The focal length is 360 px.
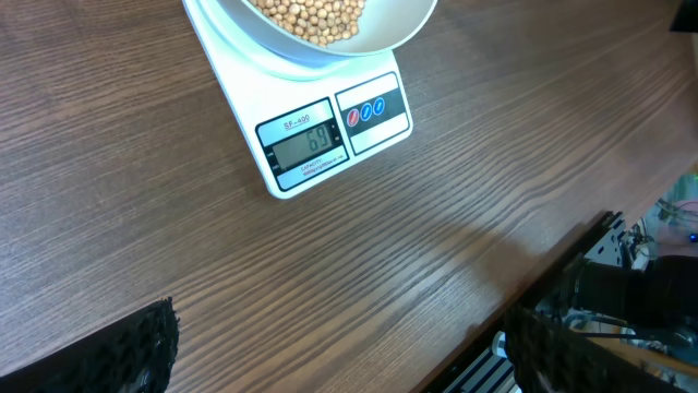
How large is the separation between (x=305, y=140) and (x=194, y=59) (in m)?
0.10

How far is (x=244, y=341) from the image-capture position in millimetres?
280

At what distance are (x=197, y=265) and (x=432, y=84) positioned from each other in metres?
0.28

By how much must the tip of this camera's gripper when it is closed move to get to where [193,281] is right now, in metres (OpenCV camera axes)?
(-0.114, 0.028, 0.165)

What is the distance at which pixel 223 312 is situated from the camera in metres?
0.27

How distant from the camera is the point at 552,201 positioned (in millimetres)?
469

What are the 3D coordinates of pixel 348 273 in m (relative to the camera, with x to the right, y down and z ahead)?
(-0.001, 0.069, 0.324)

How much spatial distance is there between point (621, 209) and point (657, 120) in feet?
0.62

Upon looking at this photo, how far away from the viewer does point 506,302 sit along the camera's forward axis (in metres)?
0.43

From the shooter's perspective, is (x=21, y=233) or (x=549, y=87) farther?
(x=549, y=87)

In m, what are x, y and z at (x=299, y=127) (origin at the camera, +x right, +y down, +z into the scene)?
(-0.039, -0.055, 0.275)

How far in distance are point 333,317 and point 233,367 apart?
0.09 metres

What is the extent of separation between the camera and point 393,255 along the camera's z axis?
347 mm

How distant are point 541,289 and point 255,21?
431 mm

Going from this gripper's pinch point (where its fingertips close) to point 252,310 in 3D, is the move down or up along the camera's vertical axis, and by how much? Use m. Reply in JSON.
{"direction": "down", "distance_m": 0.056}

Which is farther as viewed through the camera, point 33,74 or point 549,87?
point 549,87

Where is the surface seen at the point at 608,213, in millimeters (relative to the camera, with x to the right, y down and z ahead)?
(397, 24, 538)

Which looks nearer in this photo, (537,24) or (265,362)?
(265,362)

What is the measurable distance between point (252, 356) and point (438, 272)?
0.663 ft

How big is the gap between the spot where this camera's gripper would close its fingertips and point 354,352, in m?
0.26

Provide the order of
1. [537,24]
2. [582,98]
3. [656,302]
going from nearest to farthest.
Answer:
[656,302] < [537,24] < [582,98]

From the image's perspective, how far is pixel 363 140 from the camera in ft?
1.01

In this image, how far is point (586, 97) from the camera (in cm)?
50.2

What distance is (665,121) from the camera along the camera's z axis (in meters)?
0.62

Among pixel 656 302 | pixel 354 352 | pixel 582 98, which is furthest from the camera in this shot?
pixel 582 98

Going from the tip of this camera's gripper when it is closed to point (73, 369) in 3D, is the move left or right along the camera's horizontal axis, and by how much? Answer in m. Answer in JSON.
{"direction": "left", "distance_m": 0.048}

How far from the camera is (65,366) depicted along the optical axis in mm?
61
